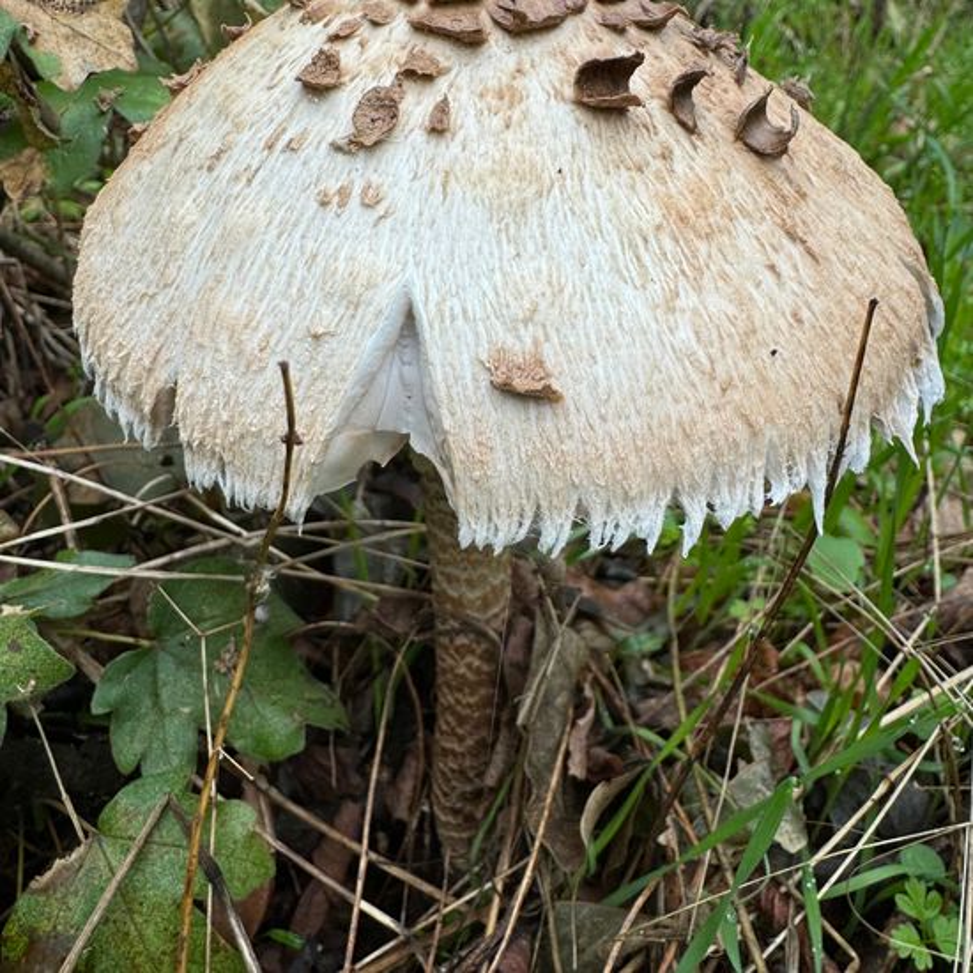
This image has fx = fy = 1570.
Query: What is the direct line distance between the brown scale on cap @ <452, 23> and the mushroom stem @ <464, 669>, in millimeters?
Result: About 143 mm apart.
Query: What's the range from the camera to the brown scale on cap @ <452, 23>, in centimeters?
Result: Its depth is about 27.2 cm.
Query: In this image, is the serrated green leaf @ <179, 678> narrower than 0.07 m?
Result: yes
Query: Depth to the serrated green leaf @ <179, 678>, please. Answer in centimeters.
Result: 33.0 cm or so.
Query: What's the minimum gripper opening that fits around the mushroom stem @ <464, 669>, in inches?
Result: Maybe 0.6 in.
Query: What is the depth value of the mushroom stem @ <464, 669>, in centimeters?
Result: Around 34.8 cm.
